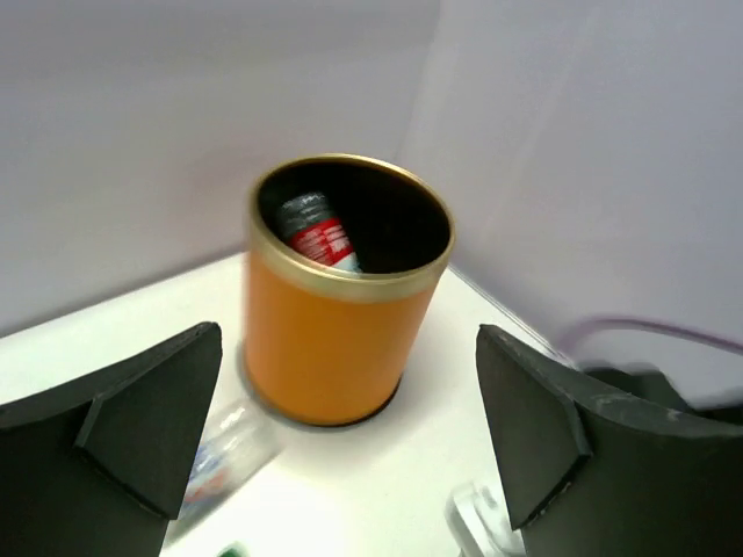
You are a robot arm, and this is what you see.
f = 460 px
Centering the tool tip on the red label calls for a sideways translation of 4.0 centimeters left.
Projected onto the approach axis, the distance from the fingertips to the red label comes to 27.2 centimeters.
